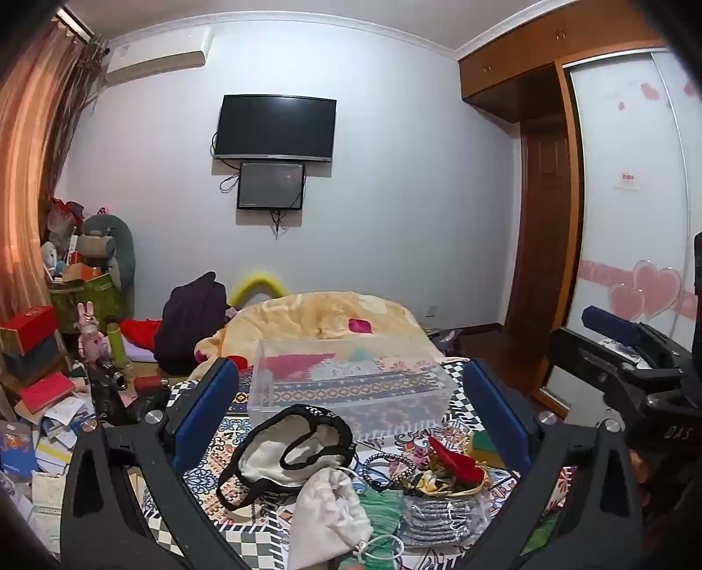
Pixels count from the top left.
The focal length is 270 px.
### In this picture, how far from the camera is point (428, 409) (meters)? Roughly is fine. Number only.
0.3

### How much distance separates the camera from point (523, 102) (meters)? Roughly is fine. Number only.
1.5

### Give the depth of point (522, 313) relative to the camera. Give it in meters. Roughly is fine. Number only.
2.1

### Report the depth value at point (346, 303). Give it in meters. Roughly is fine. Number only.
1.0

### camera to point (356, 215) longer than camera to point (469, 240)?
No.

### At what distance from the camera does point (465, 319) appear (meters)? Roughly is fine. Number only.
2.2

